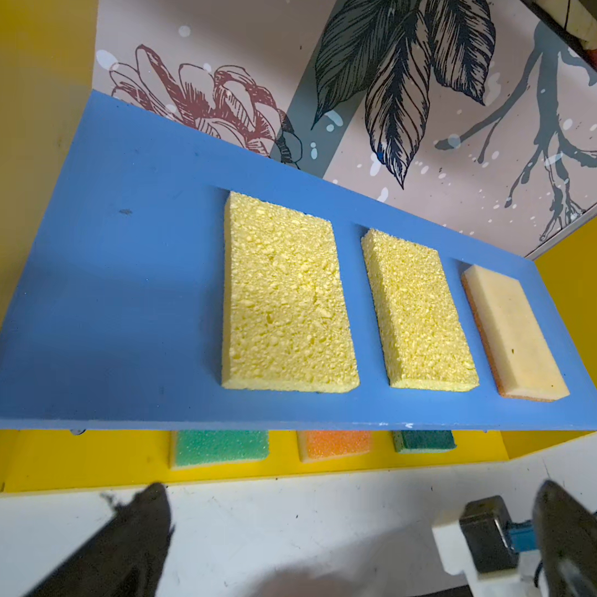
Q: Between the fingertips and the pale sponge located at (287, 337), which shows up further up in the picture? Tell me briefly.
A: The pale sponge located at (287, 337) is further up in the picture.
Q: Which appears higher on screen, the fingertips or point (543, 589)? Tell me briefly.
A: The fingertips are higher in the image.
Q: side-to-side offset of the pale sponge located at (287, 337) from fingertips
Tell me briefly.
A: Approximately 0.032 metres left.
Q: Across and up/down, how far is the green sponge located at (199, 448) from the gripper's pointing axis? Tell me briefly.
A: Shift 0.108 metres left and 0.135 metres down.
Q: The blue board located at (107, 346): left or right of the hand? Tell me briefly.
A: Left!
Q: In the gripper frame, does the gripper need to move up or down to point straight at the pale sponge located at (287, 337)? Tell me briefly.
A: Go down.
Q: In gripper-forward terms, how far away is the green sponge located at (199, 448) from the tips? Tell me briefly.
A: About 0.134 metres along the axis.
